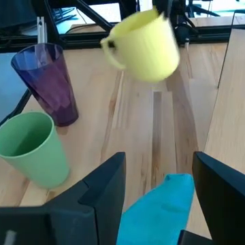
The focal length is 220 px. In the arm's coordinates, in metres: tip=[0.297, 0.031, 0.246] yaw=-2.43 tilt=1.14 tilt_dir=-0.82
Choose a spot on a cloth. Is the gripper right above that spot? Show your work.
Cloth: at (156, 203)
Going straight down, the gripper lands at: (164, 235)
Gap right in the picture: about -0.006 m
Gap up in the picture: about 0.078 m
Picture right, in the arm's axes = (cos(yaw), sin(yaw)) = (cos(-2.43), sin(-2.43)) = (-0.757, -0.653)
Picture up, in the arm's axes = (-sin(yaw), cos(yaw)) = (0.653, -0.757)
Move = gap right * picture right + gap up * picture up = -0.006 * (-0.757, -0.653) + 0.078 * (0.653, -0.757) = (0.055, -0.055) m
Goal = tip + move = (0.297, 0.031) + (0.055, -0.055) = (0.352, -0.024) m
Length of the move = sqrt(0.055^2 + (-0.055)^2) = 0.078 m
Lined up (within 0.02 m)? 0.078 >= 0.02, so no
